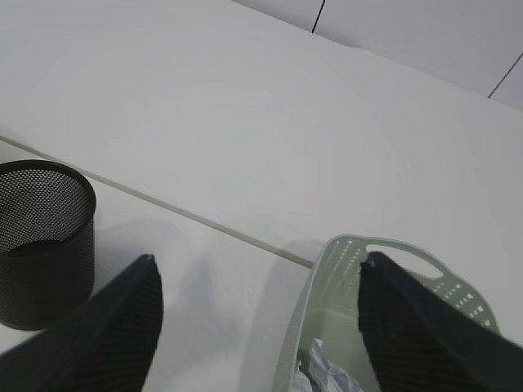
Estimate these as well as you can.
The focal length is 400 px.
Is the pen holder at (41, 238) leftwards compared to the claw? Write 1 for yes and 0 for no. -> 1
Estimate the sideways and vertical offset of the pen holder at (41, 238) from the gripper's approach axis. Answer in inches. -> In gripper coordinates, pointing the fingers straight at the pen holder at (41, 238) calls for a shift of 7.3 in to the left and 4.6 in down.
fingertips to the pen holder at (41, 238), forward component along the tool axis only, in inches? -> To be level with the pen holder at (41, 238), the gripper must still advance 8.0 in.
